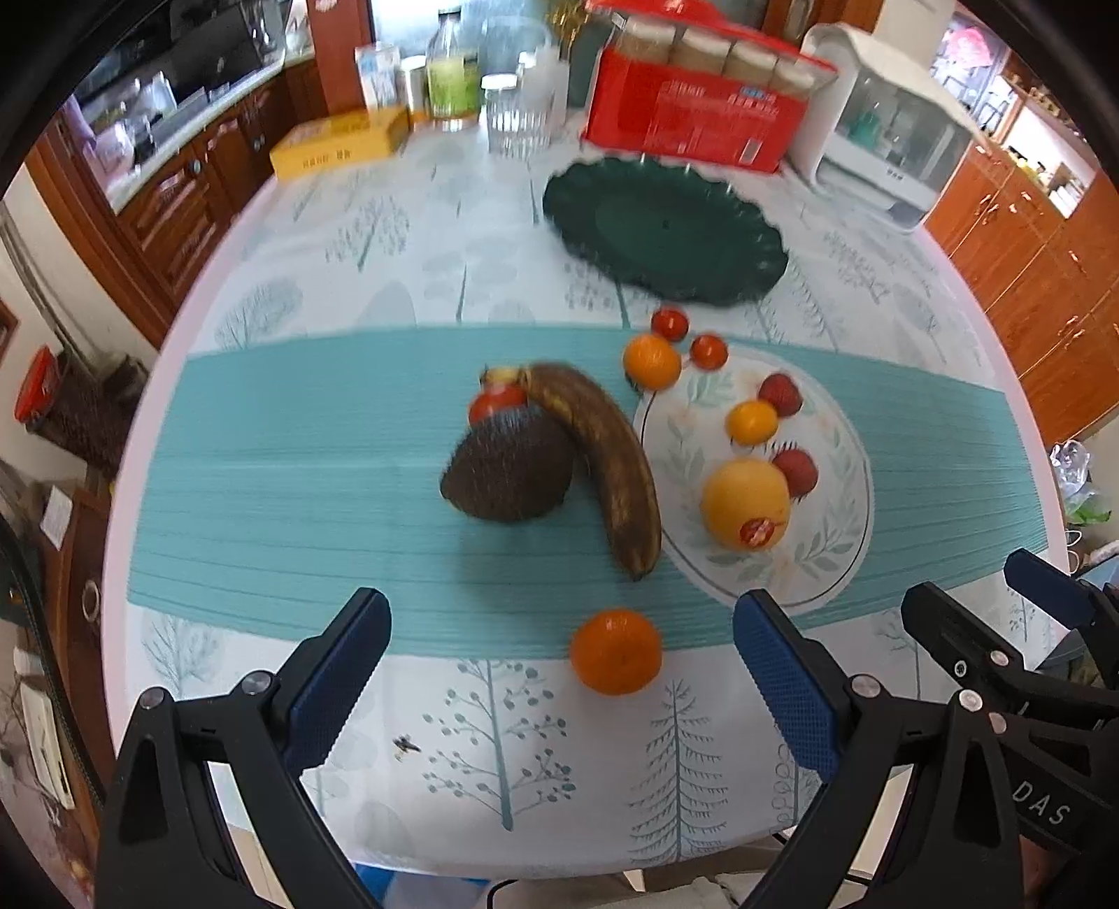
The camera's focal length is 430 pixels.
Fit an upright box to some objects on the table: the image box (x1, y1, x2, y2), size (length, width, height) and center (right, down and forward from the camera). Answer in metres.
- dark avocado: [440, 405, 576, 522], [0.063, 0.055, 0.057], [-0.024, 0.014, 0.232] m
- orange fruit: [701, 458, 791, 551], [0.050, 0.048, 0.047], [0.104, 0.033, 0.238] m
- orange fruit: [725, 400, 778, 446], [0.034, 0.024, 0.027], [0.129, -0.019, 0.274] m
- orange fruit: [623, 334, 683, 392], [0.037, 0.030, 0.034], [0.060, -0.057, 0.283] m
- red tomato: [690, 334, 729, 371], [0.026, 0.022, 0.023], [0.109, -0.072, 0.299] m

